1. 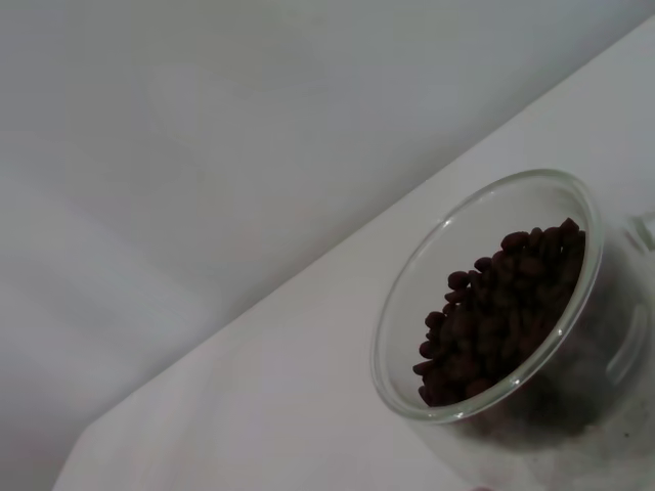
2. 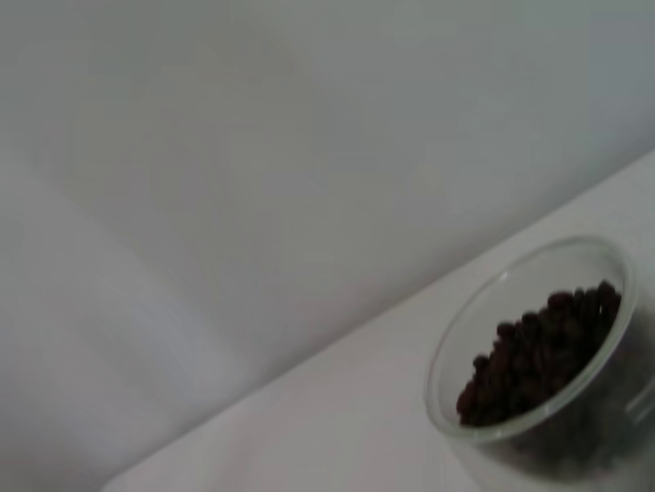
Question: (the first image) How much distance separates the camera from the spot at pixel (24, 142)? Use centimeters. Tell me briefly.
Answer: The depth of the spot at pixel (24, 142) is 50.3 centimetres.

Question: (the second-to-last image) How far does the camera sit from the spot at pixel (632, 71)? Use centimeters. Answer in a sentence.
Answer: The camera is separated from the spot at pixel (632, 71) by 31.0 centimetres.

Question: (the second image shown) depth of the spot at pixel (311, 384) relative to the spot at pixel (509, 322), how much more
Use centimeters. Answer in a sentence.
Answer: From the viewpoint, the spot at pixel (311, 384) is farther than the spot at pixel (509, 322) by approximately 28.7 centimetres.

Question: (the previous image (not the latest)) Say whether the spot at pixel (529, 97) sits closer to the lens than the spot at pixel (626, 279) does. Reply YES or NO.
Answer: NO

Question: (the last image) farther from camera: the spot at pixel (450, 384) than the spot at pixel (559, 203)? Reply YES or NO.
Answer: NO

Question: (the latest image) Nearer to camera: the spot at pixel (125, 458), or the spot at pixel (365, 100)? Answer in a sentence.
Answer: Between the spot at pixel (365, 100) and the spot at pixel (125, 458), the nearer to the camera turns out to be the spot at pixel (365, 100).

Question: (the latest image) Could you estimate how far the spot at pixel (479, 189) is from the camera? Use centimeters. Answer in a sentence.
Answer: The camera sees the spot at pixel (479, 189) at a depth of 45.8 centimetres.

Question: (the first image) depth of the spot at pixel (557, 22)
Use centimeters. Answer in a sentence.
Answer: From the lens, the spot at pixel (557, 22) is about 36.6 centimetres away.

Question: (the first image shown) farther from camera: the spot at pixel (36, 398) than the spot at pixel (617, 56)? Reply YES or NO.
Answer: YES

